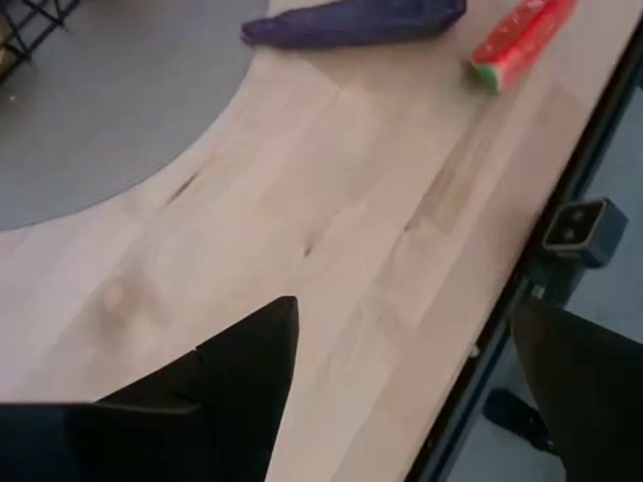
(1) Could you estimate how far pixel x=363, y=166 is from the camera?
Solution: 31.2 cm.
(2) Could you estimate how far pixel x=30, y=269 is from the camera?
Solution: 24.4 cm.
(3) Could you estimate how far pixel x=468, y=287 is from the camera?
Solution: 32.6 cm.
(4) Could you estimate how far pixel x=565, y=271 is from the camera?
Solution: 30.5 cm.
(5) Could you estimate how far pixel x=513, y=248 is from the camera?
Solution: 34.3 cm.
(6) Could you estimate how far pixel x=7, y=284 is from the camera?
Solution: 24.1 cm.
